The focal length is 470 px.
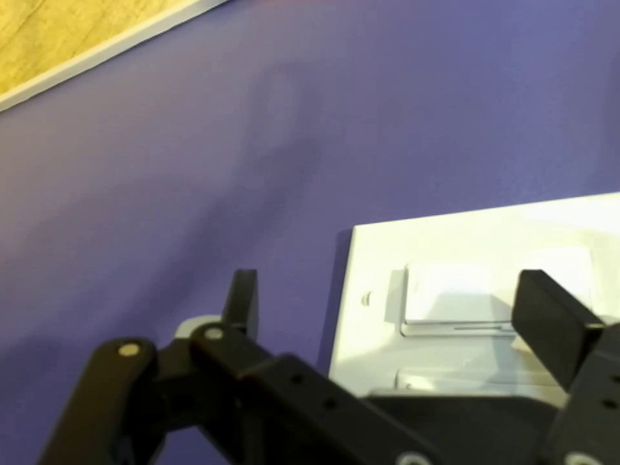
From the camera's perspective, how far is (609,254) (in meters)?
0.16

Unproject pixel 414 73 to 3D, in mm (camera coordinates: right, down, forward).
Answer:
(62, -95, 285)

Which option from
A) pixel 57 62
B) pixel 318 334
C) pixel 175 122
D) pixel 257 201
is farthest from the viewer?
pixel 57 62

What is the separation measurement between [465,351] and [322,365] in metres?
0.06

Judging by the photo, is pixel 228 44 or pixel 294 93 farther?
pixel 228 44

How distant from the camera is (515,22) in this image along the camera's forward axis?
0.27 metres

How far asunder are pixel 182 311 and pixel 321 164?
11.5 cm

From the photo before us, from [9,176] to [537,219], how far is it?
575 mm

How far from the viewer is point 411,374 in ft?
0.56

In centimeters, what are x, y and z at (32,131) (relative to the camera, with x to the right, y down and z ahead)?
(-36.2, -13.2, 61.0)

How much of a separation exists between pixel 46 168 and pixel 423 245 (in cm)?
45.4

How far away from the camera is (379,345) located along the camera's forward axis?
0.603 feet

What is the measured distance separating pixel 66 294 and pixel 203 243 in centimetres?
12.1

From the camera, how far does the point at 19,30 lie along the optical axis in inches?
47.99

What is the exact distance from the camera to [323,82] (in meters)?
0.33

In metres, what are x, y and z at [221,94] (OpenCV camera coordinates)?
(-0.075, -0.117, 0.400)

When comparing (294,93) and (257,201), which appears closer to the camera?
(257,201)

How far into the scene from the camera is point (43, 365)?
0.956 feet

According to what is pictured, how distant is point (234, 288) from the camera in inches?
5.48

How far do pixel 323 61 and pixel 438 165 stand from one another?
15.9 cm

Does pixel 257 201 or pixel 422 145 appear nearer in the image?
pixel 422 145

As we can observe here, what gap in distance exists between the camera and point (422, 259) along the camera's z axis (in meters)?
0.20

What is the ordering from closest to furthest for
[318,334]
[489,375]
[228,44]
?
[489,375], [318,334], [228,44]
